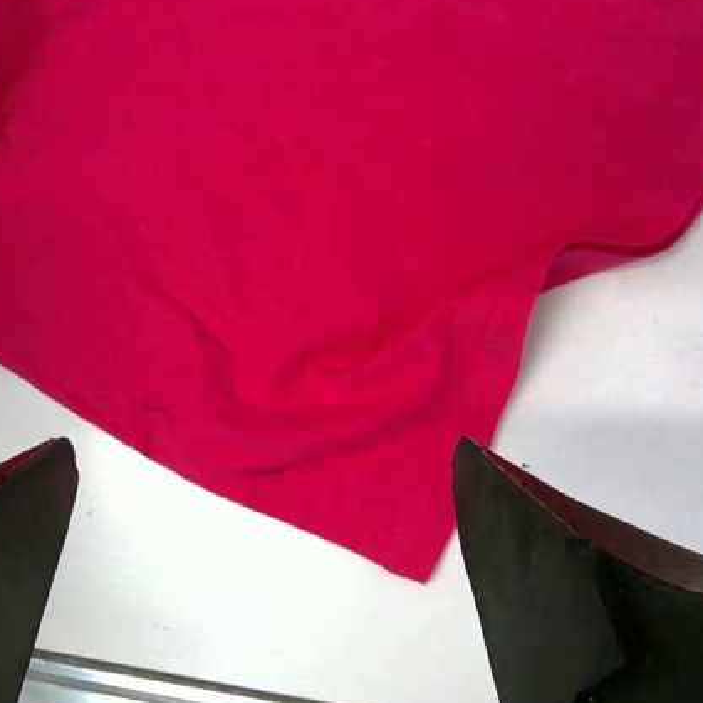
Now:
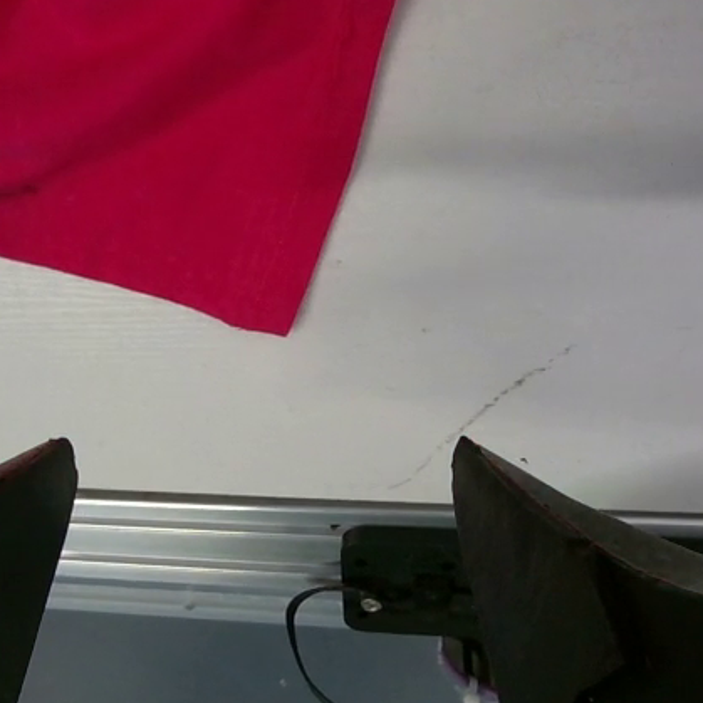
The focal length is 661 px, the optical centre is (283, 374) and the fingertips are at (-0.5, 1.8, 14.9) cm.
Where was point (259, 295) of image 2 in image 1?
[411, 552]
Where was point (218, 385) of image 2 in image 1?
[371, 615]
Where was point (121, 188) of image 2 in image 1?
[337, 477]
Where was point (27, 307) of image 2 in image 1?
[257, 546]
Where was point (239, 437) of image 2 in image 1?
[377, 659]
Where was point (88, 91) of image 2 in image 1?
[331, 422]
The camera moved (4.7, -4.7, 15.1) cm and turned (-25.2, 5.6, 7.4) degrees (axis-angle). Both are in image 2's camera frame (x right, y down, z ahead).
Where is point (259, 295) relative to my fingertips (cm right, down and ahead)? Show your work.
Match in image 1: (411, 552)
Lens distortion: small
With the camera's turn undone = (411, 552) rotated by (25.2, -5.6, -7.4) degrees = (345, 243)
Shift in x = 345 - 259 = 86 px
Pixels from centre = 345 - 283 = 62 px
Depth = (focal length * move right - pixels from centre * move ahead) / shift = (661 * 4.7 - 62 * 15.1) / 86 = (3106.7 - 936.2) / 86 = 2170.5 / 86 = 25.2 cm
Right of the camera = (x - centre x) * depth / focal length = (259 - 283) * 25.2 / 661 = -0.9 cm
Down from the camera = (y - centre y) * depth / focal length = (295 - 374) * 25.2 / 661 = -3.0 cm
Offset = (right, down, depth) - fingertips = (-0.9, -3.0, 25.2) - (-0.5, 1.8, 14.9) = (-0.4, -4.8, 10.3) cm
Is that point where the fingertips would close? no
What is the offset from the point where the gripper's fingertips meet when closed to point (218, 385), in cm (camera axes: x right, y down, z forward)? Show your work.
Match in image 1: (371, 615)
Lens distortion: small
With the camera's turn undone = (371, 615) rotated by (25.2, -5.6, -7.4) degrees = (312, 306)
Shift in x = 312 - 218 = 94 px
Pixels from centre = 312 - 283 = 29 px
Depth = (focal length * move right - pixels from centre * move ahead) / shift = (661 * 4.7 - 29 * 15.1) / 94 = (3106.7 - 437.9) / 94 = 2668.8 / 94 = 28.4 cm
Right of the camera = (x - centre x) * depth / focal length = (218 - 283) * 28.4 / 661 = -2.8 cm
Down from the camera = (y - centre y) * depth / focal length = (385 - 374) * 28.4 / 661 = 0.5 cm
Offset = (right, down, depth) - fingertips = (-2.8, 0.5, 28.4) - (-0.5, 1.8, 14.9) = (-2.3, -1.3, 13.5) cm
Is that point where the fingertips would close? no
